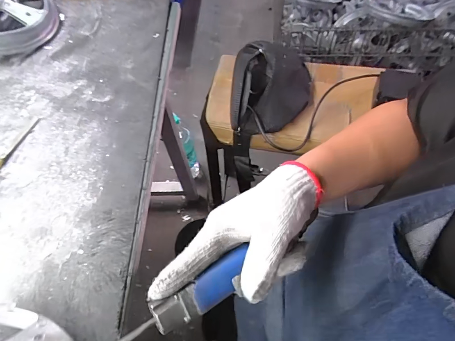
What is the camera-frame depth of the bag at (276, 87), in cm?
62.9
